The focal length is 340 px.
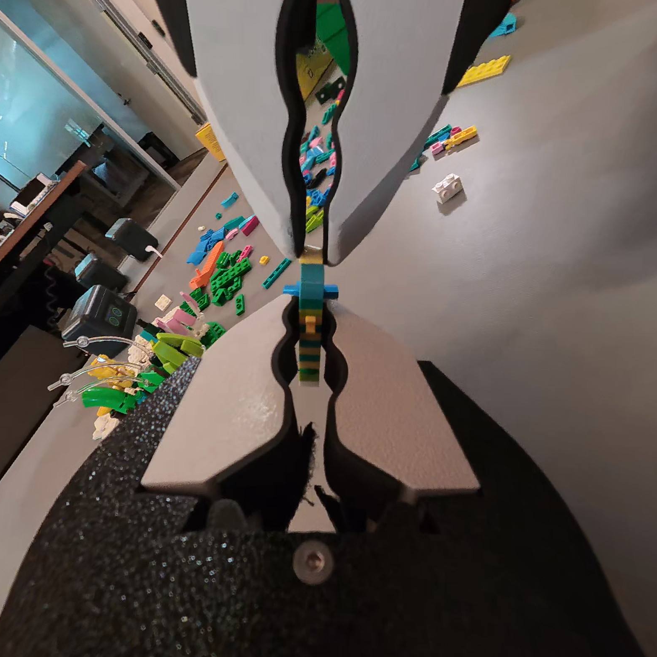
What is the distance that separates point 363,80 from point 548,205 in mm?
150

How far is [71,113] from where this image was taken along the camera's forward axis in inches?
124.06

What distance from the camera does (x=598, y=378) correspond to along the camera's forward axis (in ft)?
0.44

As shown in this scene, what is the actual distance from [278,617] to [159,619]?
0.051 feet

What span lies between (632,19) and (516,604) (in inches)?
13.38

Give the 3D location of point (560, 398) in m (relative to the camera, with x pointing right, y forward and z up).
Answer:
(0.089, 0.136, -0.027)

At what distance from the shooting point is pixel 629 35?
22.1 centimetres

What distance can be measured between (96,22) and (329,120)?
485.0cm

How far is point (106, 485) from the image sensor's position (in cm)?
6.0

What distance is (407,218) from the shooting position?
244 millimetres

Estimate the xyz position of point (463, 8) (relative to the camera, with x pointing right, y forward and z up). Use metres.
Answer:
(0.028, 0.073, 0.068)

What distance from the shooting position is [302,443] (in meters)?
0.19

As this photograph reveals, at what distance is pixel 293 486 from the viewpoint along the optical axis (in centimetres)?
17.3

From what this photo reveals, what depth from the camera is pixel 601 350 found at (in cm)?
13.7

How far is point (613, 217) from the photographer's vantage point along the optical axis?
0.16 m

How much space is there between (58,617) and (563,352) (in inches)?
6.63

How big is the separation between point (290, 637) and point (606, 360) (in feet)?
0.48

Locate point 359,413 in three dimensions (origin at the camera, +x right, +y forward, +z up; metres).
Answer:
(0.007, 0.079, -0.020)
